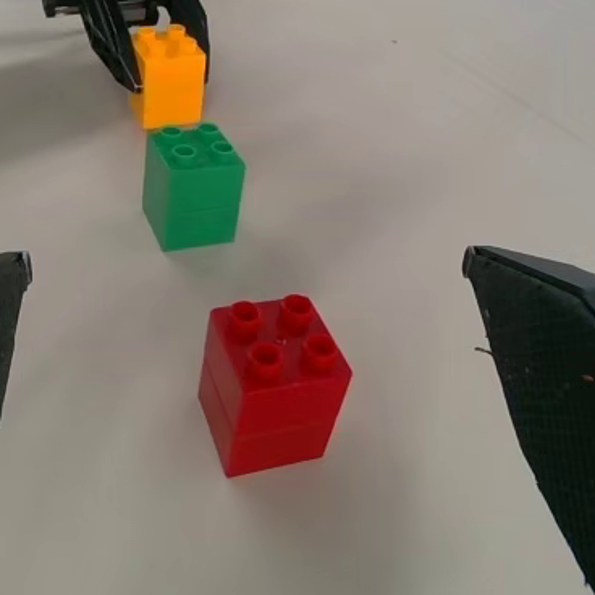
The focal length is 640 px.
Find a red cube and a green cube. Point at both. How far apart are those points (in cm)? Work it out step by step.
Red cube: pixel (275, 371), depth ≈ 16.5 cm
Green cube: pixel (193, 168), depth ≈ 24.1 cm
Offset across the image ≈ 6.3 cm
Depth offset = 24.1 - 16.5 = 7.6 cm
Distance = √(offset across the image² + depth offset²) = √(6.3² + 7.6²) = 9.9 cm
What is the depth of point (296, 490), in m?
0.181
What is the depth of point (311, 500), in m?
0.179
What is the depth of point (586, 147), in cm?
38.5
